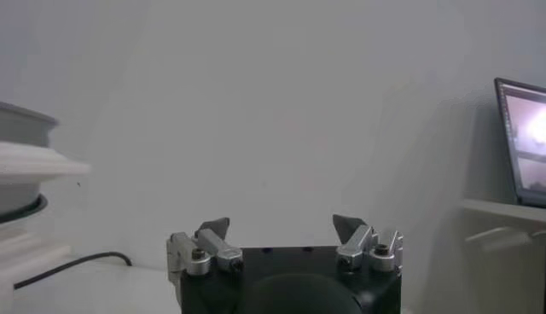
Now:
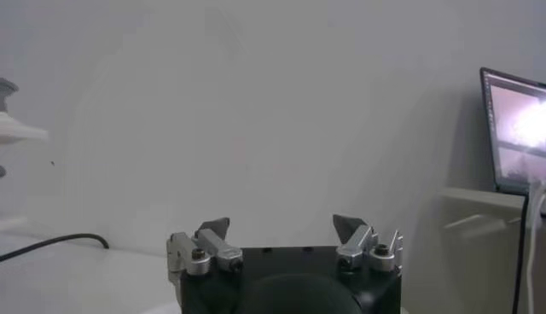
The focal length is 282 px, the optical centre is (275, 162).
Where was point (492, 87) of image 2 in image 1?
[508, 97]
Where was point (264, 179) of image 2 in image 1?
[281, 195]
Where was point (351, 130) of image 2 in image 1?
[366, 145]
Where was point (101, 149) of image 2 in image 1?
[125, 170]
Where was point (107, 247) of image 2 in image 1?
[130, 264]
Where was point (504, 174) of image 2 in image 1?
[525, 186]
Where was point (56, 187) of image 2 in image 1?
[83, 207]
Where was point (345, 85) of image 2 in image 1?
[358, 100]
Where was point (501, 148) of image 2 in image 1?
[520, 159]
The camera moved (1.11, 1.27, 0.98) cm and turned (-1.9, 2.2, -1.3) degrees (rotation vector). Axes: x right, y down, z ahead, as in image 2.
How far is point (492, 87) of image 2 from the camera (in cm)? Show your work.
Match in image 1: (508, 97)
Lens distortion: small
With the camera's turn undone = (508, 97) rotated by (1.9, -2.2, 1.3) degrees = (493, 94)
Parallax in y = 94 − 87 = 7 px, too small to triangulate
Depth by eye ≈ 54.1 cm
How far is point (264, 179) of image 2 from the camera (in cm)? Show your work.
Match in image 1: (281, 195)
Lens distortion: small
With the camera's turn undone = (281, 195) rotated by (1.9, -2.2, 1.3) degrees = (270, 186)
Parallax in y = 186 − 179 = 7 px, too small to triangulate
Depth by eye ≈ 52.3 cm
